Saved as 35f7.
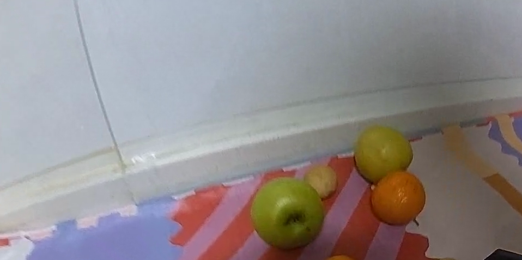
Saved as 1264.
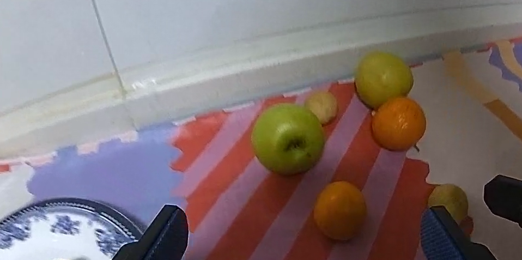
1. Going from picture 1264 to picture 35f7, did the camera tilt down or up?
up
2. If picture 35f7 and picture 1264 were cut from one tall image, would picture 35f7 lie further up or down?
up
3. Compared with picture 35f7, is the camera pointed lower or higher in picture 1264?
lower
